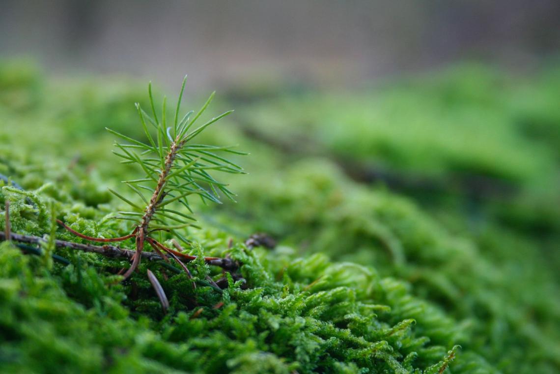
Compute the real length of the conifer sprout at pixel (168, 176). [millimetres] It comes to about 65 mm.
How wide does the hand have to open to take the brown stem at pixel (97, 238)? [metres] It's about 0.001 m across.
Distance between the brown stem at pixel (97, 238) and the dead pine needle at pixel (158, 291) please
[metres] Around 0.027 m.
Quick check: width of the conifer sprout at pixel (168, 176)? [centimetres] I'd put it at 4.1 cm.
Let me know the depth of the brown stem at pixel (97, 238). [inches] I'd say 6.0 in.
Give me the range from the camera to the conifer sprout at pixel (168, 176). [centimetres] The camera is 14.9 cm from the conifer sprout at pixel (168, 176).
